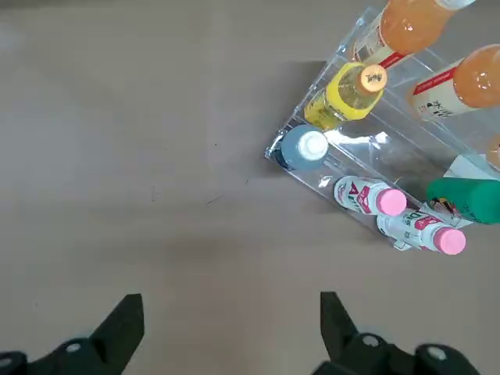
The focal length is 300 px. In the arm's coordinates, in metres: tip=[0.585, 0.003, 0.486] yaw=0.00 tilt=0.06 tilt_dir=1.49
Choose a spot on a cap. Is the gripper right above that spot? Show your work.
Cap: at (391, 201)
Where the gripper would land: (246, 201)
Error right in the picture ≈ 0.212 m
Error up in the picture ≈ 0.019 m
Picture right, in the arm's axes = (cos(yaw), sin(yaw)) = (cos(0.00), sin(0.00)) = (1.000, 0.000)
Picture up, in the arm's axes = (-sin(yaw), cos(yaw)) = (0.000, 1.000)
Move = error right × picture right + error up × picture up = 0.212 × (1.000, 0.000) + 0.019 × (0.000, 1.000) = (0.212, 0.019) m
New position = tip + move = (0.585, 0.003) + (0.212, 0.019) = (0.797, 0.022) m
Length of the move = √(0.212² + 0.019²) = 0.213 m
Lined up (within 0.02 m)? 0.213 ≥ 0.02, so no
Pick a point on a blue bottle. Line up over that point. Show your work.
Blue bottle: at (302, 148)
Where the gripper would land: (246, 201)
Error right in the picture ≈ 0.079 m
Error up in the picture ≈ 0.093 m
Picture right, in the arm's axes = (cos(yaw), sin(yaw)) = (cos(0.00), sin(0.00)) = (1.000, 0.000)
Picture up, in the arm's axes = (-sin(yaw), cos(yaw)) = (0.000, 1.000)
Move = error right × picture right + error up × picture up = 0.079 × (1.000, 0.000) + 0.093 × (0.000, 1.000) = (0.079, 0.093) m
New position = tip + move = (0.585, 0.003) + (0.079, 0.093) = (0.664, 0.096) m
Length of the move = √(0.079² + 0.093²) = 0.122 m
Lined up to begin with (within 0.02 m)? 0.122 ≥ 0.02, so no
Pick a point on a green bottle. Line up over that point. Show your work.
Green bottle: at (471, 199)
Where the gripper would land: (246, 201)
Error right in the picture ≈ 0.325 m
Error up in the picture ≈ 0.021 m
Picture right, in the arm's axes = (cos(yaw), sin(yaw)) = (cos(0.00), sin(0.00)) = (1.000, 0.000)
Picture up, in the arm's axes = (-sin(yaw), cos(yaw)) = (0.000, 1.000)
Move = error right × picture right + error up × picture up = 0.325 × (1.000, 0.000) + 0.021 × (0.000, 1.000) = (0.325, 0.021) m
New position = tip + move = (0.585, 0.003) + (0.325, 0.021) = (0.910, 0.024) m
Length of the move = √(0.325² + 0.021²) = 0.326 m
Lined up to begin with (within 0.02 m)? 0.326 ≥ 0.02, so no
